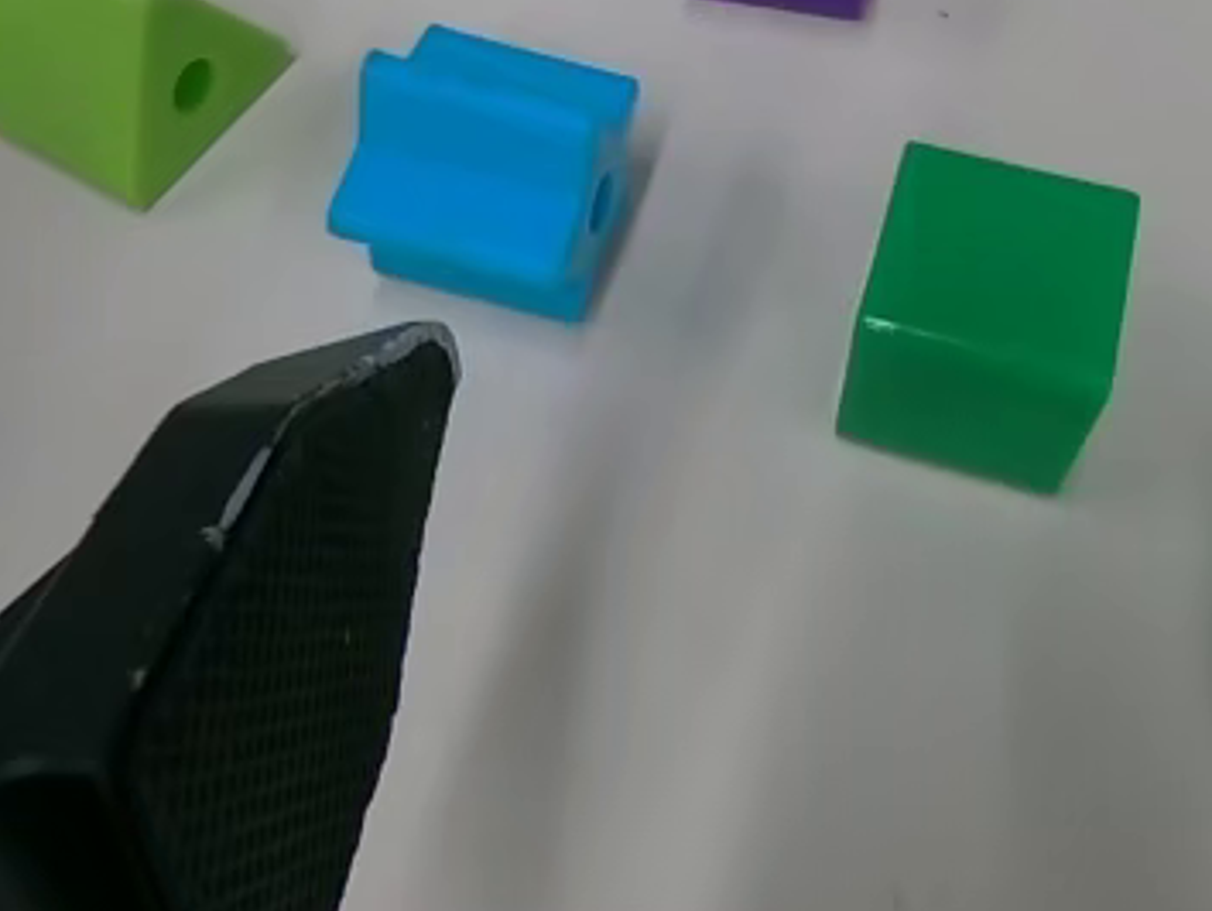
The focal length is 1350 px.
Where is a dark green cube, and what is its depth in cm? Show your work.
Location: (994, 309)
Edge pixels: (957, 471), (1025, 171)
Size in the image = √((1025 - 957)² + (471 - 171)²) = 308 px
Physical size ≈ 3.7 cm
Distance from the camera = focal length · physical size / size in the image = 1350 · 3.7 / 308 = 16.2 cm
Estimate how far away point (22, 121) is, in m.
0.182
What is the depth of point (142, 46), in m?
0.173
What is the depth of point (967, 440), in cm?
15.9
